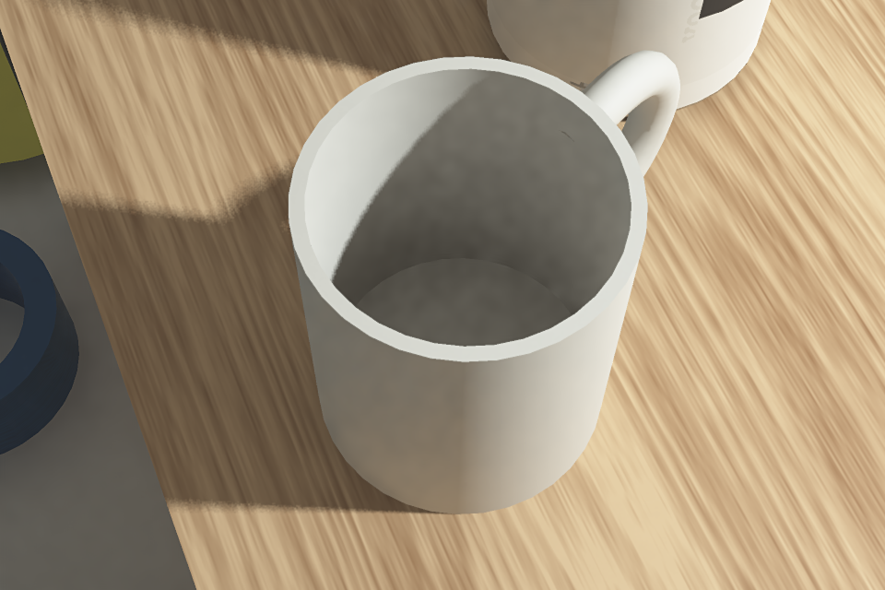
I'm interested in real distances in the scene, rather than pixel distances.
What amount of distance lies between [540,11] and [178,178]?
0.329ft

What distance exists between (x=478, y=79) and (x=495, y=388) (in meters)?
0.064

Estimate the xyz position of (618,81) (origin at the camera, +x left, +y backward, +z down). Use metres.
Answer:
(-0.036, -0.286, -0.043)

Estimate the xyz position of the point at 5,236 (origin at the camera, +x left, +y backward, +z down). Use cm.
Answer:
(21.0, -67.7, -2.8)

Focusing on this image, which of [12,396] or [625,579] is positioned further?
[12,396]

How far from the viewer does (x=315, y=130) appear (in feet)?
0.884

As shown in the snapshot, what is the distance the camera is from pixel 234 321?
13.31 inches

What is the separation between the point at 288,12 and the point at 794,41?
0.137 meters

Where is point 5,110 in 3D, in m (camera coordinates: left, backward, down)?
(0.238, -0.766, -0.101)

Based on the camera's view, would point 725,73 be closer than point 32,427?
Yes

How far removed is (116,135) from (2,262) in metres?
0.332

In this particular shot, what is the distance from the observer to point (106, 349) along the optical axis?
70.2cm

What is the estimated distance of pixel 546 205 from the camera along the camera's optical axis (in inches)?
12.18

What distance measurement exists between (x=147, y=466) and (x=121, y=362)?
352 millimetres

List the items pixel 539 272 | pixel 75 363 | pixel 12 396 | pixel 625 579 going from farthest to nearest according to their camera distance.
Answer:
1. pixel 75 363
2. pixel 12 396
3. pixel 539 272
4. pixel 625 579

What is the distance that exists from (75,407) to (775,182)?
430 mm

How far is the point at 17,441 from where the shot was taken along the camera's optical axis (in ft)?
2.208

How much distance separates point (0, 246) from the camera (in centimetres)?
67.4

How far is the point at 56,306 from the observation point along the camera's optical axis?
0.660 m

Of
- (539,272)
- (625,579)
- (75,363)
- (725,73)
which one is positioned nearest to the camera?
(625,579)

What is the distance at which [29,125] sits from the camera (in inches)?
29.62

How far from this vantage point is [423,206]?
319mm
